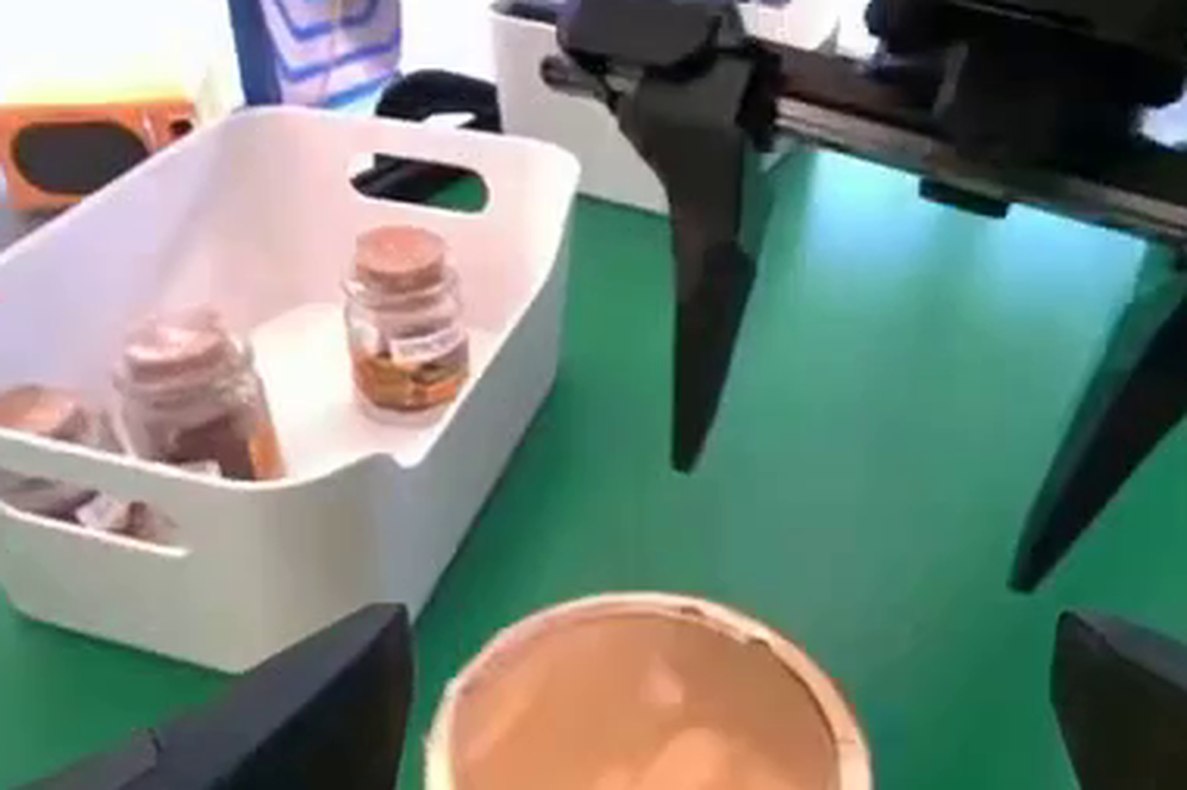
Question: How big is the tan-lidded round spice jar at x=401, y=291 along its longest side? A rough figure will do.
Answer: Around 6 centimetres

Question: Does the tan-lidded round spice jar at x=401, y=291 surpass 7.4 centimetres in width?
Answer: No

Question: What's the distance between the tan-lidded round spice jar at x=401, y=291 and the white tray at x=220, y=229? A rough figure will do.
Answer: Around 9 centimetres

